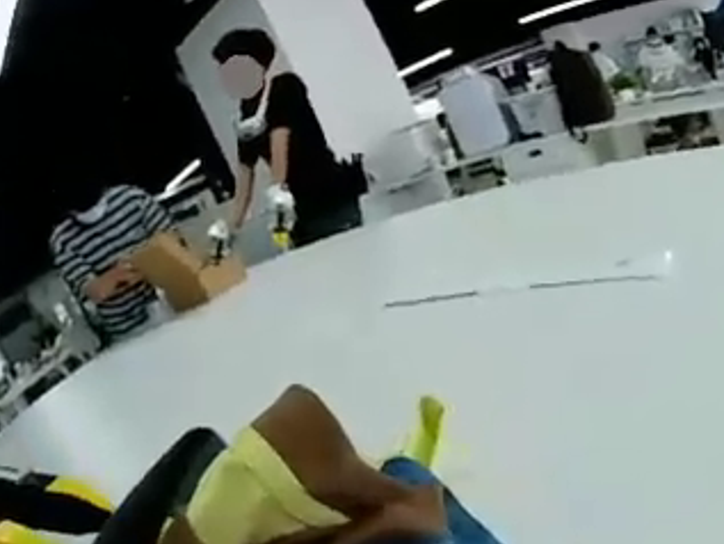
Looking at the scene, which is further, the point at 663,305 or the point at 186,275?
the point at 186,275

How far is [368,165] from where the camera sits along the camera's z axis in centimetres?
306.2

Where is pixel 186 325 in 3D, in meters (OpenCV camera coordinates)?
(-0.425, 0.117, 1.113)

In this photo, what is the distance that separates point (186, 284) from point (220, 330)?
1.838ft

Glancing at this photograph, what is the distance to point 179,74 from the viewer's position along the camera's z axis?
3.53 m

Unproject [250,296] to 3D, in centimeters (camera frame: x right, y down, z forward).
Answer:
(-24.5, 4.8, 104.6)

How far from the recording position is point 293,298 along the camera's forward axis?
2.610 ft

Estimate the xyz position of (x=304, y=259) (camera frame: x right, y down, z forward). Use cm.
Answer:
(-14.1, -3.3, 120.5)

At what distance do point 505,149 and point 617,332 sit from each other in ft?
7.21

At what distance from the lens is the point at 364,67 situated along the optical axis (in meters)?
3.18

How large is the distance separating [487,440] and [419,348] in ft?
0.50

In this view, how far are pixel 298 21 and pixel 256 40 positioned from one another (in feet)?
4.40

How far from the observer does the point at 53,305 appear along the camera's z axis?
5080mm

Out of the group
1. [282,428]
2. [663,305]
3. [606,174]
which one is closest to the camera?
[282,428]

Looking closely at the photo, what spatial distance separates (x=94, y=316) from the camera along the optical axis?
1582mm

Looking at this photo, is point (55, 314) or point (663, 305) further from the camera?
point (55, 314)

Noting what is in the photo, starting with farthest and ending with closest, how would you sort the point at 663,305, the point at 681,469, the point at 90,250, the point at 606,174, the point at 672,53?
the point at 672,53 → the point at 90,250 → the point at 606,174 → the point at 663,305 → the point at 681,469

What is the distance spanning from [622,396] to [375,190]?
287.9 cm

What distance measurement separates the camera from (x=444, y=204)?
3.592 ft

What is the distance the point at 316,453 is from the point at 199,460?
0.231ft

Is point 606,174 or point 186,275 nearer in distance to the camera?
point 606,174

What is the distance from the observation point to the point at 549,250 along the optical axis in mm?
484

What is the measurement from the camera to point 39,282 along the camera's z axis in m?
5.00
